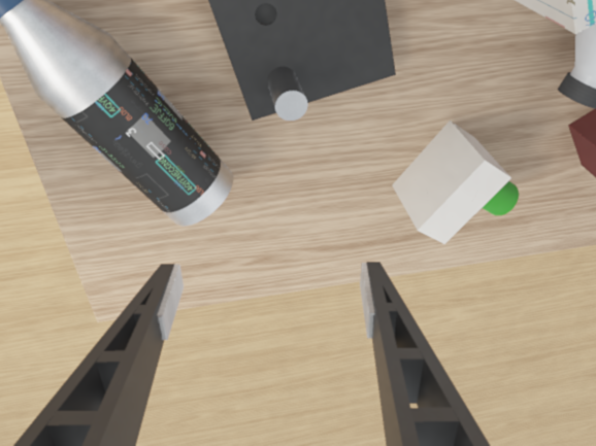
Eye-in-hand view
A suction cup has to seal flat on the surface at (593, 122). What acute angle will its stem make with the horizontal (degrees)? 0°
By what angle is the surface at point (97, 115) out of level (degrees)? 1°
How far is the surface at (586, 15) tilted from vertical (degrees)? 90°
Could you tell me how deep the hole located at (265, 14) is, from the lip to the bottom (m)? 0.004 meters
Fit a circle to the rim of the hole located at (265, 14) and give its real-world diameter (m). 0.013 meters
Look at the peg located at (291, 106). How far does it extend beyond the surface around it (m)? 0.037 meters
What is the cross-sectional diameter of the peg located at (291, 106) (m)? 0.020 meters
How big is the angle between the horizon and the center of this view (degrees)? 49°
